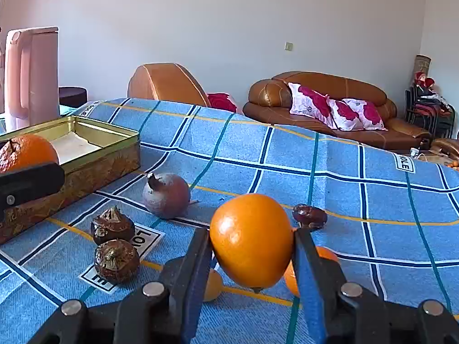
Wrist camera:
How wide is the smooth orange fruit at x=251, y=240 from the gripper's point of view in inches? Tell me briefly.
Probably around 1.3 inches.
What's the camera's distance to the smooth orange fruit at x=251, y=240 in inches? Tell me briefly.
The camera is 4.0 inches from the smooth orange fruit at x=251, y=240.
